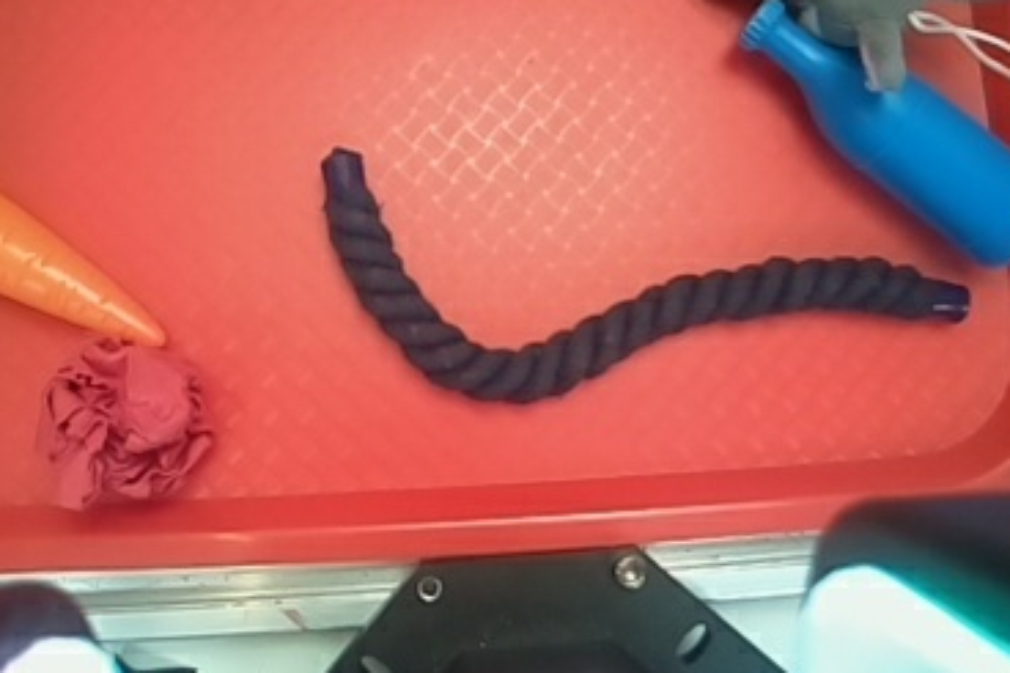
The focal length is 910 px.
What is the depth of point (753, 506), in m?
0.28
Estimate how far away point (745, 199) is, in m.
0.30
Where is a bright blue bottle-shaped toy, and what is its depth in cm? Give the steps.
Location: (912, 141)
Edges: (865, 171), (930, 86)
Size in the image = √((930 − 865)² + (171 − 86)²) = 107 px
Real size ≈ 3.2 cm
Distance = focal length × real size ÷ size in the image = 910 × 3.2 ÷ 107 = 27.2 cm
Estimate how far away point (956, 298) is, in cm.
29.1
